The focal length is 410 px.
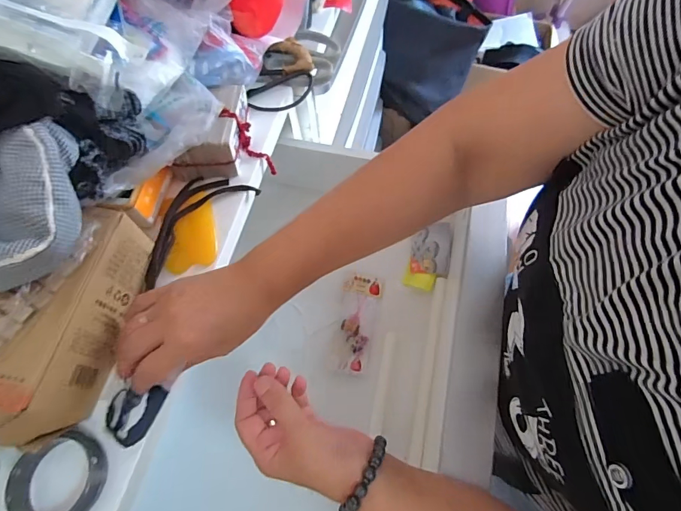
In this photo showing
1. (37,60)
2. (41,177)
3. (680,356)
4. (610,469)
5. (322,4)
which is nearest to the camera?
(680,356)

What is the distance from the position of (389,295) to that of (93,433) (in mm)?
362

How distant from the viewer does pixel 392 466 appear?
0.327m

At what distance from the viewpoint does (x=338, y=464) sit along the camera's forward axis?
31.4 cm

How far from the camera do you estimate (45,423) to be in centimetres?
31.9

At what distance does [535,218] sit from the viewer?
1.016ft

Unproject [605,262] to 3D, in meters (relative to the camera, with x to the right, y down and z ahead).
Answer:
(0.160, 0.004, 0.238)

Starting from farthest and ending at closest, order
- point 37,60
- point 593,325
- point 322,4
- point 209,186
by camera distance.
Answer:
point 322,4 → point 209,186 → point 37,60 → point 593,325

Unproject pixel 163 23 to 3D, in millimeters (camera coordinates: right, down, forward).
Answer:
(-165, -218, 386)

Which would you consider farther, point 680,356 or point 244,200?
point 244,200

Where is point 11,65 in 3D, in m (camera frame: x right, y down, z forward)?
(-0.238, -0.138, 0.305)

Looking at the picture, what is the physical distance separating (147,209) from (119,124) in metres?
0.093

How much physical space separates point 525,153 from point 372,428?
1.123 feet

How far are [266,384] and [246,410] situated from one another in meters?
0.035

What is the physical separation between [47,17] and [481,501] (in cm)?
50.5

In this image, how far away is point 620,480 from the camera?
211mm

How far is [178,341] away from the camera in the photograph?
1.039ft

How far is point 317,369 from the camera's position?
1.707 ft

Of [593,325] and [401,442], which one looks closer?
[593,325]

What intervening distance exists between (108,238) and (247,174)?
0.175 meters

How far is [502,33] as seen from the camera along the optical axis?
144.4cm

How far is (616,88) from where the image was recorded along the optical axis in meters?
0.237

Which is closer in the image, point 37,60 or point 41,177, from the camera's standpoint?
point 41,177
